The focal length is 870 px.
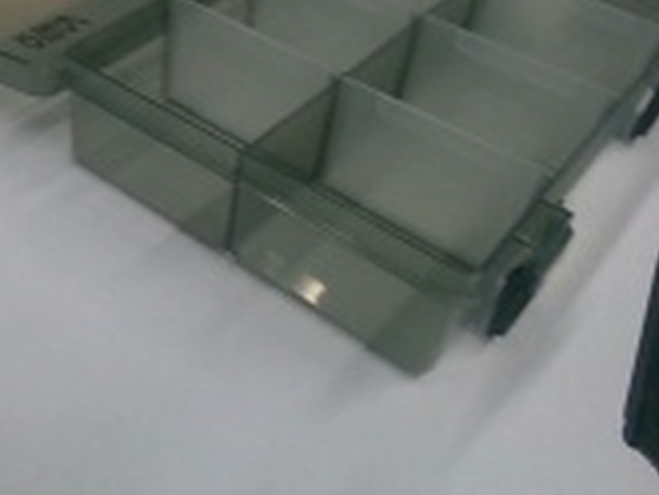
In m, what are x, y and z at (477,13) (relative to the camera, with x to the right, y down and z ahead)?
(0.051, -0.084, 0.326)

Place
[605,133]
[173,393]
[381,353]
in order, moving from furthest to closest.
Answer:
1. [605,133]
2. [381,353]
3. [173,393]

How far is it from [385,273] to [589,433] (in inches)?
2.52

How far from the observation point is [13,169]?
0.843ft

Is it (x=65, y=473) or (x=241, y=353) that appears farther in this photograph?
(x=241, y=353)

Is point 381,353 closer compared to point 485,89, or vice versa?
point 381,353

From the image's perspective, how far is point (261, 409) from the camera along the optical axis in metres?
0.216

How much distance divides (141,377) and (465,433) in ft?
0.263

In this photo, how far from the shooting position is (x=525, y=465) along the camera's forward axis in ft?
0.729

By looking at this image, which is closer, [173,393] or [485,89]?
[173,393]

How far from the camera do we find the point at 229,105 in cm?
27.9

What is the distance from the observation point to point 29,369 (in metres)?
0.208

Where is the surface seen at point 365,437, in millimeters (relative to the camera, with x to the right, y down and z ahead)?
(8, 46, 217)

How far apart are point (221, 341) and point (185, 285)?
0.021 metres

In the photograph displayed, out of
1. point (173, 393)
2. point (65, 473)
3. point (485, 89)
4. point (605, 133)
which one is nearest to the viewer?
point (65, 473)

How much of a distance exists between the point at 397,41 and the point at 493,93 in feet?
0.111

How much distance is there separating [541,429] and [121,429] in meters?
0.103

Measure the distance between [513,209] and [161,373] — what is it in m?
0.103

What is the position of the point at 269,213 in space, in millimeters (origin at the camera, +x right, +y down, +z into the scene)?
(-16, -9, 225)

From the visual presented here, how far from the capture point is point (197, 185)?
0.239m

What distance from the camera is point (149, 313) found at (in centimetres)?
22.9

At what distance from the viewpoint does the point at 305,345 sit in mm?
233

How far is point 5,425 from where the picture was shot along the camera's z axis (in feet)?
0.644
